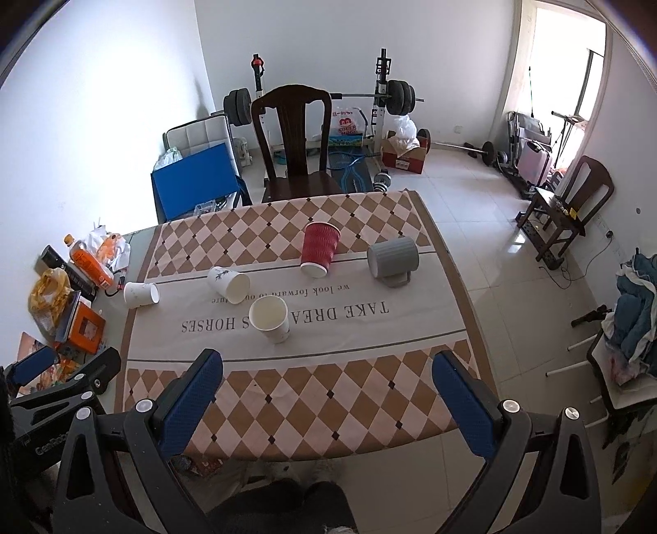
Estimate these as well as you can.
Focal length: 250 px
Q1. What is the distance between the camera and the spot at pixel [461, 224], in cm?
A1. 175.8 cm

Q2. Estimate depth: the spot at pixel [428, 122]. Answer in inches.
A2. 87.9 in

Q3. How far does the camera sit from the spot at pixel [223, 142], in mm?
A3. 1239 mm

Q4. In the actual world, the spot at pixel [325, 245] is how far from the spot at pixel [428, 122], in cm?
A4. 258.3 cm

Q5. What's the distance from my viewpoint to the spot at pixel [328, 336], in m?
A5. 0.538 m

